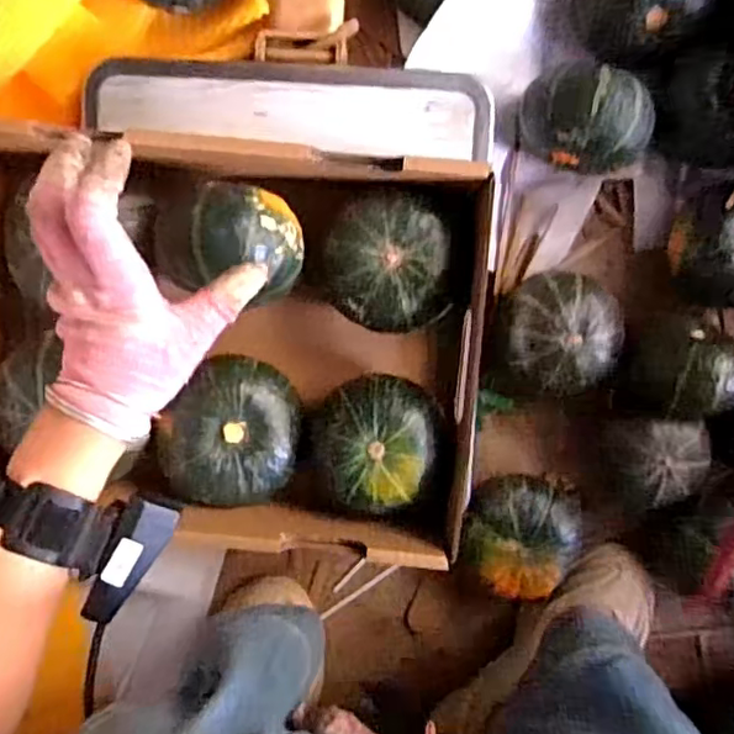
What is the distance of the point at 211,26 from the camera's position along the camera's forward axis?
555mm

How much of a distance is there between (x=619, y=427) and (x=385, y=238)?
27.3 cm

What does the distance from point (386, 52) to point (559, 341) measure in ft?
0.920

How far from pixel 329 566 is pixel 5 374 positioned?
1.069 ft

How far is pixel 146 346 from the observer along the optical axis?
36.9cm

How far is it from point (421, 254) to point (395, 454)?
0.429 ft

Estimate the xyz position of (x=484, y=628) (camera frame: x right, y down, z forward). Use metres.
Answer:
(0.106, 0.237, 0.645)

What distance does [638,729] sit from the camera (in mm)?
402

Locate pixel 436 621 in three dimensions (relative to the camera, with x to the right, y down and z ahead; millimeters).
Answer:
(63, 232, 651)

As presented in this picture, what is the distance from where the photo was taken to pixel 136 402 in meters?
0.372

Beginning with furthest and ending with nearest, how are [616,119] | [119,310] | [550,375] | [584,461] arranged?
[584,461] → [550,375] → [616,119] → [119,310]

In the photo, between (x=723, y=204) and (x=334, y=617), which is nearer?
(x=723, y=204)

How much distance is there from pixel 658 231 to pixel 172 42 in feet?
1.392

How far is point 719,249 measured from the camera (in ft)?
1.813

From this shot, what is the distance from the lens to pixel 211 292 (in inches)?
15.37

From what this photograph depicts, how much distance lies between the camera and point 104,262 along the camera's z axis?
0.350 m

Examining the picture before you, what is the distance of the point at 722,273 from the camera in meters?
0.557

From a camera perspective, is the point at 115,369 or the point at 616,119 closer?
the point at 115,369

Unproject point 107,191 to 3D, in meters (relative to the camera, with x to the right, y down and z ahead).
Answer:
(-0.125, -0.084, 0.344)

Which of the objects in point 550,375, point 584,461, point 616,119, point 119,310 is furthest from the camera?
point 584,461

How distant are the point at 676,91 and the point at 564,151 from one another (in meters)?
0.119

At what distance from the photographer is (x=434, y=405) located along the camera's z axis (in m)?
0.491
